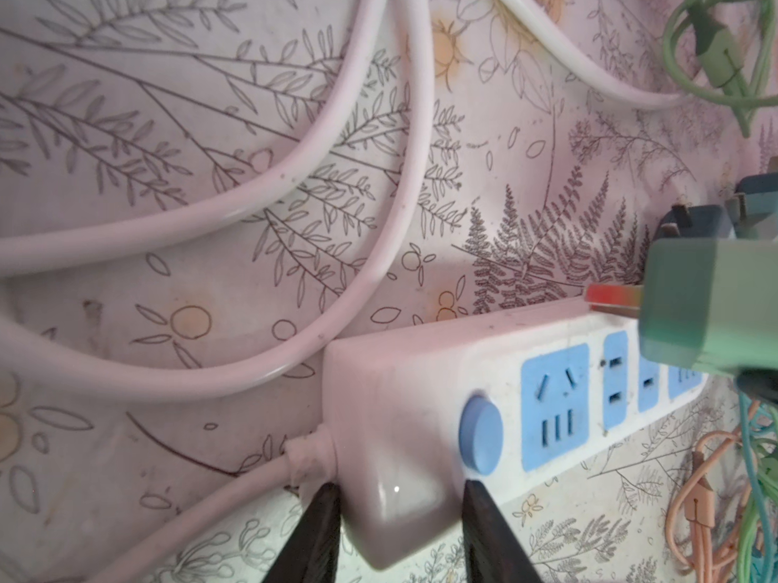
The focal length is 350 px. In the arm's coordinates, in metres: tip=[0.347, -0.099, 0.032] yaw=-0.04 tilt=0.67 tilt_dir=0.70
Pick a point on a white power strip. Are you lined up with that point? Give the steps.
White power strip: pixel (405, 382)
Spot straight below the gripper: (405, 494)
Gap right in the picture ≈ -0.006 m
Gap up in the picture ≈ 0.032 m
Picture right, in the arm's axes = (cos(yaw), sin(yaw)) = (cos(-0.04), sin(-0.04)) = (0.999, -0.040)
Picture up, in the arm's axes = (-sin(yaw), cos(yaw)) = (0.040, 0.999)
Move = gap right · picture right + gap up · picture up = -0.006 · (0.999, -0.040) + 0.032 · (0.040, 0.999) = (-0.005, 0.032) m
New position = tip + move = (0.347, -0.099) + (-0.005, 0.032) = (0.342, -0.067) m
Length of the move = √((-0.005)² + 0.032²) = 0.032 m
Lined up (within 0.02 m)? 0.032 ≥ 0.02, so no
